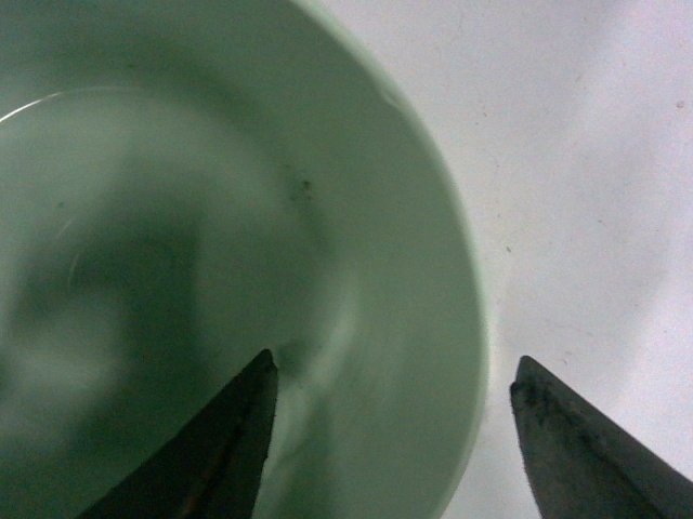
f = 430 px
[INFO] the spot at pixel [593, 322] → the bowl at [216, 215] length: 4.1 in
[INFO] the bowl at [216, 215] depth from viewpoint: 4.1 in
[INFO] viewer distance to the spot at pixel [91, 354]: 4.1 in
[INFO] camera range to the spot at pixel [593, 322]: 4.6 in
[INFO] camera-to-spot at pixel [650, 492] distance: 2.5 in
